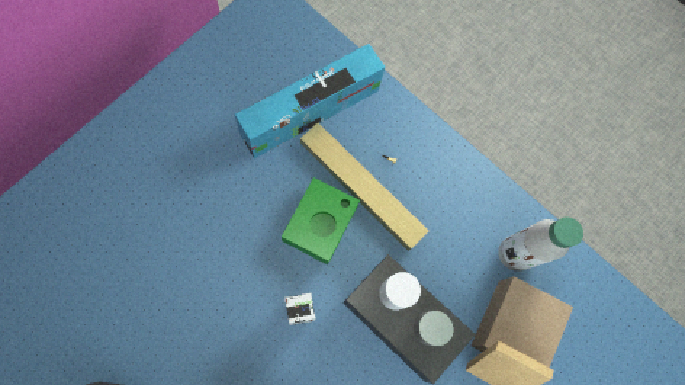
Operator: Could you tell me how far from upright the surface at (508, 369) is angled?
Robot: 21 degrees
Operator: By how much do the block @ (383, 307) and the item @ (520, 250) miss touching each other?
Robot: 4 inches
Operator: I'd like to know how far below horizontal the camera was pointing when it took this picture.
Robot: 73 degrees
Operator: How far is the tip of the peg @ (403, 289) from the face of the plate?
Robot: 2 inches
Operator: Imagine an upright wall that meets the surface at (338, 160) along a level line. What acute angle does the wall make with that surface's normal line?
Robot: 0 degrees
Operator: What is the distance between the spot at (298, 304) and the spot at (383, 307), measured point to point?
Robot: 4 inches
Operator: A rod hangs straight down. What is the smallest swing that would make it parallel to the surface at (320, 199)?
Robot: 90 degrees
